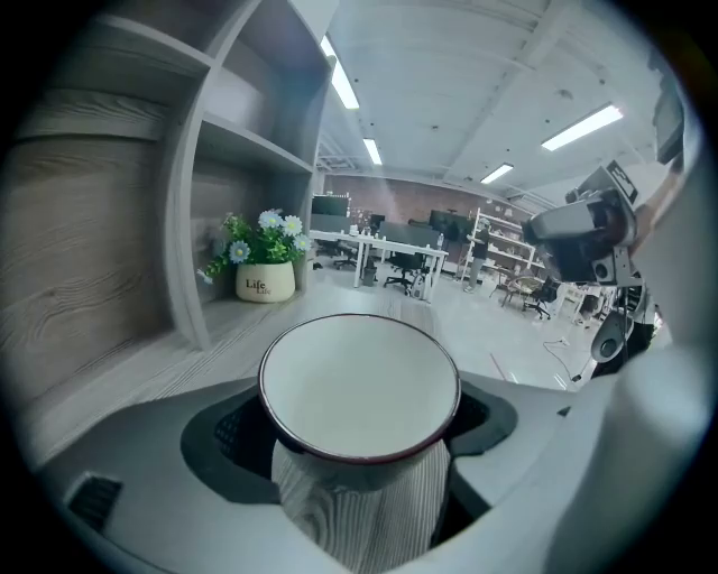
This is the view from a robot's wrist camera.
the flowerpot or the point at 344,274 nearer to camera -> It's the flowerpot.
For the point at 480,163 and the point at 429,325, which is farther from the camera? -> The point at 480,163 is further away.
distance from camera to the office desks at 386,246? No need to be exact. -> Depth: 2.3 meters.
